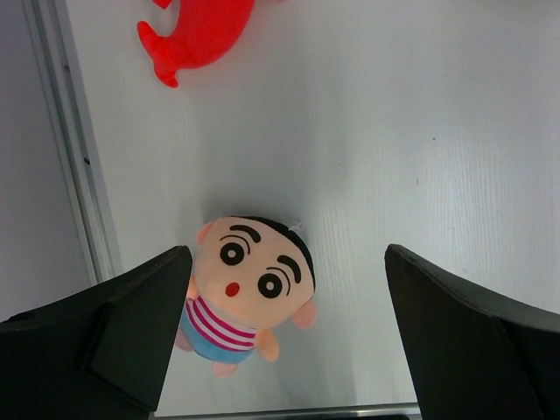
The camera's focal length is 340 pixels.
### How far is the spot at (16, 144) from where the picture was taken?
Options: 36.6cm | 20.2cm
36.6cm

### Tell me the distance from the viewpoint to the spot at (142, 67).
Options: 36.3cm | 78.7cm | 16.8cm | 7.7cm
36.3cm

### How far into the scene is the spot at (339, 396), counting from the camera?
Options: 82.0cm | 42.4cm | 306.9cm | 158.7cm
42.4cm

